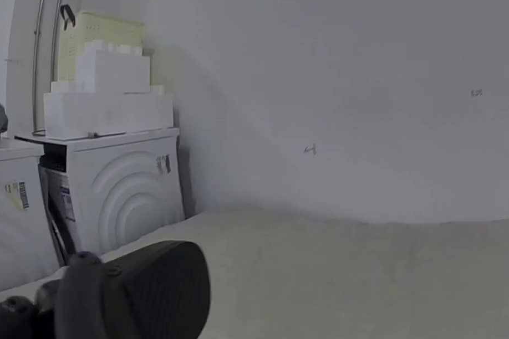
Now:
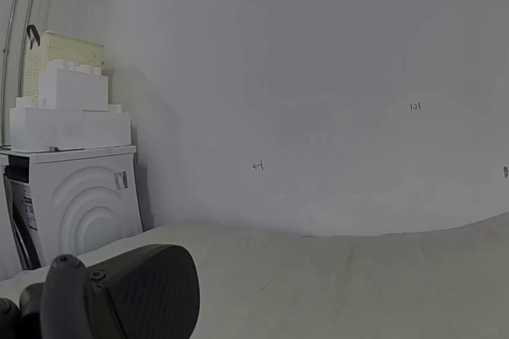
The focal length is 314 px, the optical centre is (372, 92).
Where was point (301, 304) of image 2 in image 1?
[372, 300]
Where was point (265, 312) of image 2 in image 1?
[335, 310]
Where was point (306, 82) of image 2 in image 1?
[364, 65]
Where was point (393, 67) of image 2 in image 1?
[454, 52]
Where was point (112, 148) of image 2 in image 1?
[154, 131]
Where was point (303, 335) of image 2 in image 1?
[380, 334]
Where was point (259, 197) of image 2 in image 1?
[310, 182]
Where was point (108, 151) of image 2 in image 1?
[150, 134]
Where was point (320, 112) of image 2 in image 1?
[377, 96]
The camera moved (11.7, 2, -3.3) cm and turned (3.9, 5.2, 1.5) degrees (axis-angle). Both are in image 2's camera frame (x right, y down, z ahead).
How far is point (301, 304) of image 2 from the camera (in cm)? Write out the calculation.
Match in image 1: (372, 300)
Lens distortion: too large to triangulate
Depth by eye ~ 58.2 cm
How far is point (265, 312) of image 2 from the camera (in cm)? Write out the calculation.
Match in image 1: (335, 310)
Lens distortion: too large to triangulate
Depth by eye ~ 54.0 cm
